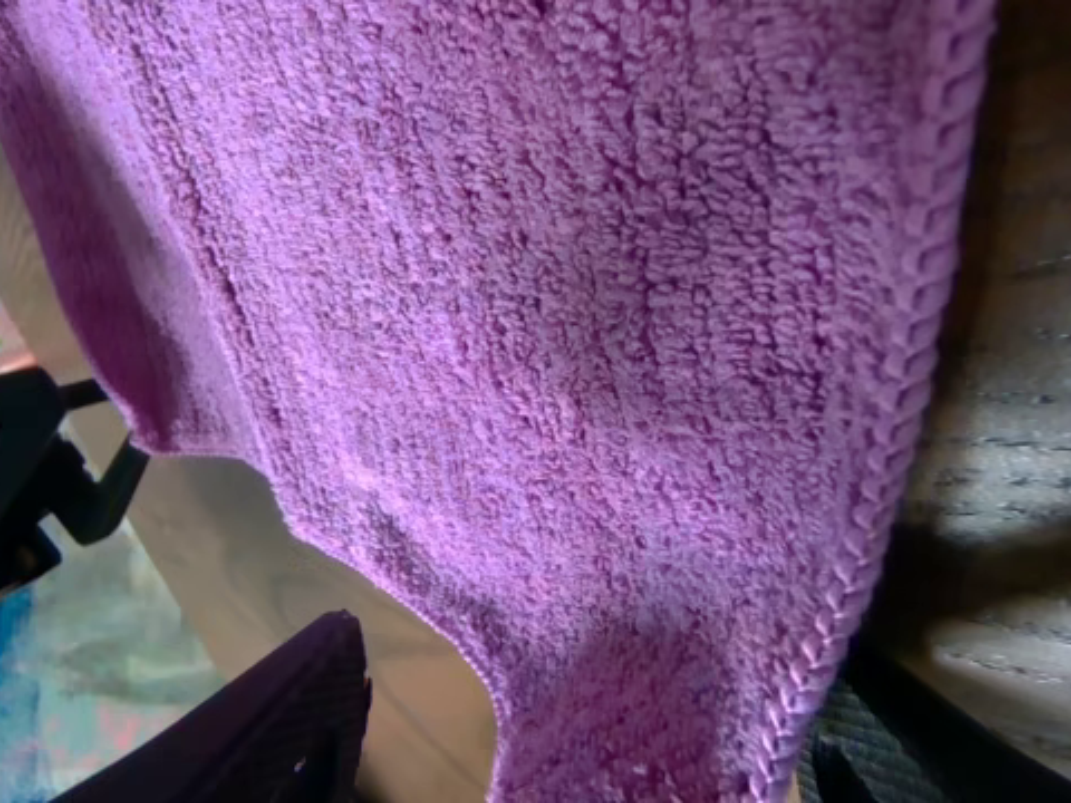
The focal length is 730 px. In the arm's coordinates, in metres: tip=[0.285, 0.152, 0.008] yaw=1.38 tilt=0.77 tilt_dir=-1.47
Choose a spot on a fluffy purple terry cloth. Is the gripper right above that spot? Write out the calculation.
Fluffy purple terry cloth: pixel (500, 255)
Where the gripper would land: (642, 591)
Error right in the picture: about -0.031 m
Error up in the picture: about 0.042 m
Picture right, in the arm's axes = (cos(yaw), sin(yaw)) = (cos(1.38), sin(1.38)) = (0.190, 0.982)
Picture up, in the arm's axes = (-sin(yaw), cos(yaw)) = (-0.982, 0.190)
Move = error right * picture right + error up * picture up = -0.031 * (0.190, 0.982) + 0.042 * (-0.982, 0.190) = (-0.047, -0.022) m
Target = tip + move = (0.285, 0.152) + (-0.047, -0.022) = (0.238, 0.130) m
Length of the move = sqrt((-0.047)^2 + (-0.022)^2) = 0.052 m
Lined up (within 0.02 m)? 0.052 >= 0.02, so no
